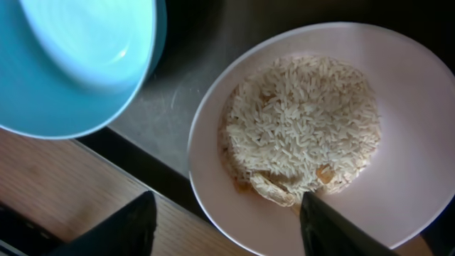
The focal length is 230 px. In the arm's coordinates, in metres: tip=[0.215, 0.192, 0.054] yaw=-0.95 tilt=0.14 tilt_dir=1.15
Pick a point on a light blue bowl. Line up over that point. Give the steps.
Light blue bowl: at (51, 109)
Where the gripper would land: (231, 160)
Gap right in the image ≈ -0.106 m
Gap up in the image ≈ 0.030 m
Image right, in the arm's axes = (cos(yaw), sin(yaw)) = (cos(-0.95), sin(-0.95)) = (0.582, -0.813)
Image up, in the arm's axes = (-sin(yaw), cos(yaw)) = (0.813, 0.582)
Move = gap right × image right + gap up × image up = -0.106 × (0.582, -0.813) + 0.030 × (0.813, 0.582) = (-0.037, 0.104) m
Target = tip + move = (0.215, 0.192) + (-0.037, 0.104) = (0.178, 0.296) m
Length of the move = √((-0.037)² + 0.104²) = 0.110 m
Lined up already (within 0.02 m)? 0.110 ≥ 0.02, so no
